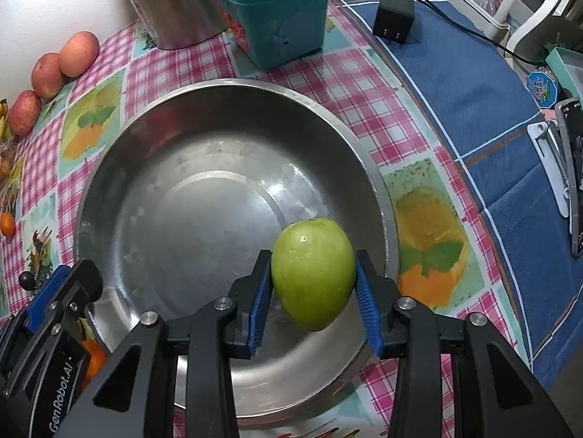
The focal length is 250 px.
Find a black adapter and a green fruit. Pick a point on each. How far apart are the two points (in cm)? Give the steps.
Black adapter: pixel (396, 10), depth ≈ 18.3 cm
Green fruit: pixel (313, 257), depth ≈ 9.5 cm
Offset across the image ≈ 21.9 cm
Depth offset = 18.3 − 9.5 = 8.8 cm
Straight-line distance = √(offset across the image² + depth offset²) = √(21.9² + 8.8²) = 23.6 cm
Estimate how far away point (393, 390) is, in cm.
12.7
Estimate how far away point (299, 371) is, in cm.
12.5
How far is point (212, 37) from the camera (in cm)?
22.3
